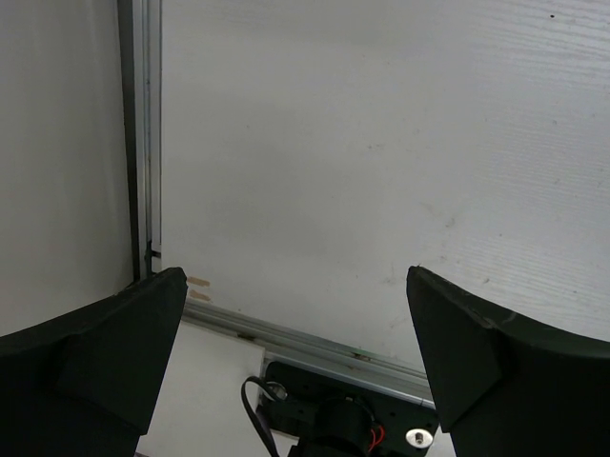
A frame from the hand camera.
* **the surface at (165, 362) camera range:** 129 mm.
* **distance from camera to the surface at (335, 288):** 376 mm.
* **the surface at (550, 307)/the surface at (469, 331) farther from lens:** The surface at (550, 307).
